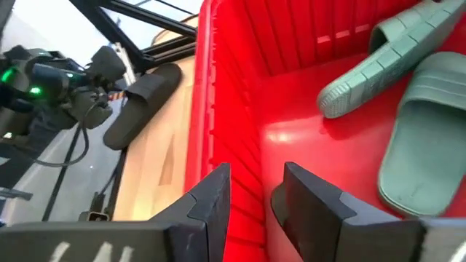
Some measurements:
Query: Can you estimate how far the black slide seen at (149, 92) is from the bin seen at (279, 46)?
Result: ~30.6 centimetres.
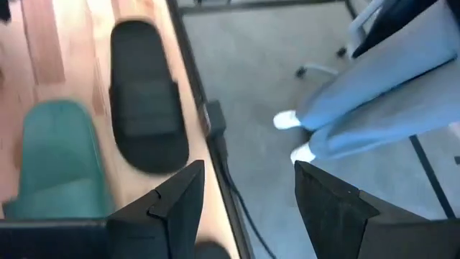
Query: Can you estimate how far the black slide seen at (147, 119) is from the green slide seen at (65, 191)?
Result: ~12.3 centimetres.
